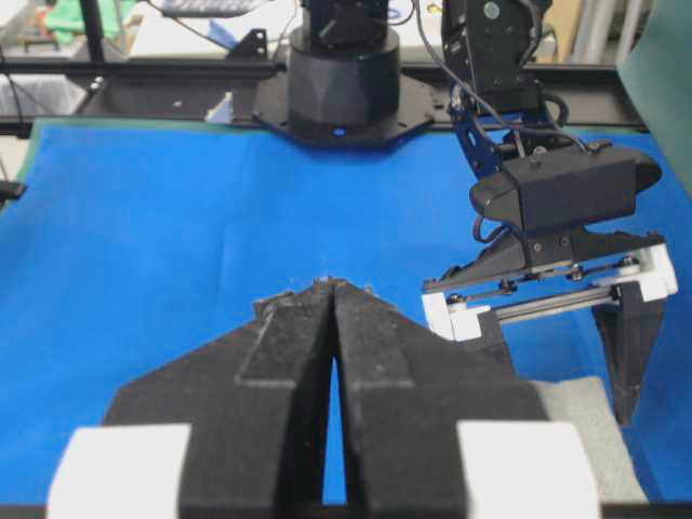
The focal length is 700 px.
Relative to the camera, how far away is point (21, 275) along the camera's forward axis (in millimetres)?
592

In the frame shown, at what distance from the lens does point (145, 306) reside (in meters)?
0.557

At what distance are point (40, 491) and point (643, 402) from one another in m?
0.403

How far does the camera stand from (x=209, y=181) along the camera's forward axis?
27.72 inches

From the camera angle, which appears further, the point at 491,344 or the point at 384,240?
the point at 384,240

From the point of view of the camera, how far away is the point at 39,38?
3.141m

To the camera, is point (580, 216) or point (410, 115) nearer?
point (580, 216)

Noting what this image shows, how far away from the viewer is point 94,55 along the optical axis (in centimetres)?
93.6

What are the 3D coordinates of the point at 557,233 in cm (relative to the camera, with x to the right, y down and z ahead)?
(11.8, -2.6, 38.7)

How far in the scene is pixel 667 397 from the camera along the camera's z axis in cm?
49.5

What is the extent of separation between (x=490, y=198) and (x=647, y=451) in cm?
21.3

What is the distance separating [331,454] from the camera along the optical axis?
17.60 inches

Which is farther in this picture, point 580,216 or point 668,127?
point 668,127

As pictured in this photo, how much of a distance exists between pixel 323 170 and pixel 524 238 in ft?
1.200

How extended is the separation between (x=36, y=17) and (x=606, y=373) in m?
3.439

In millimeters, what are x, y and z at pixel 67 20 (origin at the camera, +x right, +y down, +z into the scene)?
(-1262, -1191, 3176)

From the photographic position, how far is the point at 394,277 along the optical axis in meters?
0.586
